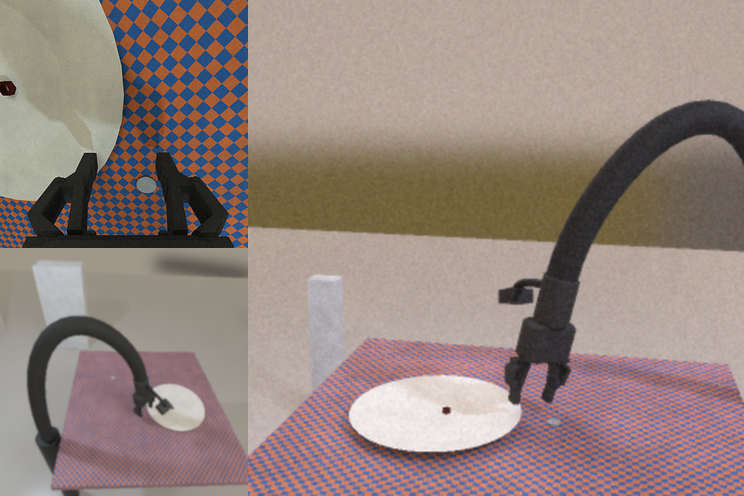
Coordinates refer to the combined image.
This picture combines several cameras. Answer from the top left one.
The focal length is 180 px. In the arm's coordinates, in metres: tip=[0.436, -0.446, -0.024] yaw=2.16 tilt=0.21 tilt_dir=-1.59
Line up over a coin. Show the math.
Coin: pixel (146, 184)
Going straight down, the gripper lands at: (130, 148)
Offset right in the picture ≈ 0.018 m
Offset up in the picture ≈ -0.042 m
Picture right, in the arm's axes = (cos(yaw), sin(yaw)) = (cos(2.16), sin(2.16)) = (-0.556, 0.831)
Picture up, in the arm's axes = (-sin(yaw), cos(yaw)) = (-0.831, -0.556)
Move = offset right × picture right + offset up × picture up = 0.018 × (-0.556, 0.831) + (-0.042) × (-0.831, -0.556) = (0.025, 0.038) m
New position = tip + move = (0.436, -0.446) + (0.025, 0.038) = (0.461, -0.408) m
Distance to move = √(0.025² + 0.038²) = 0.045 m
Lined up to begin with (within 0.02 m)? 0.045 ≥ 0.02, so no
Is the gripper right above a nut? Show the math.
Nut: pixel (4, 89)
Going straight down, the gripper lands at: (130, 148)
Offset right in the picture ≈ -0.122 m
Offset up in the picture ≈ 0.056 m
Picture right, in the arm's axes = (cos(yaw), sin(yaw)) = (cos(2.16), sin(2.16)) = (-0.556, 0.831)
Picture up, in the arm's axes = (-sin(yaw), cos(yaw)) = (-0.831, -0.556)
Move = offset right × picture right + offset up × picture up = -0.122 × (-0.556, 0.831) + 0.056 × (-0.831, -0.556) = (0.021, -0.133) m
New position = tip + move = (0.436, -0.446) + (0.021, -0.133) = (0.457, -0.579) m
Distance to move = √(0.021² + (-0.133)²) = 0.135 m
Lined up (within 0.02 m)? 0.135 ≥ 0.02, so no
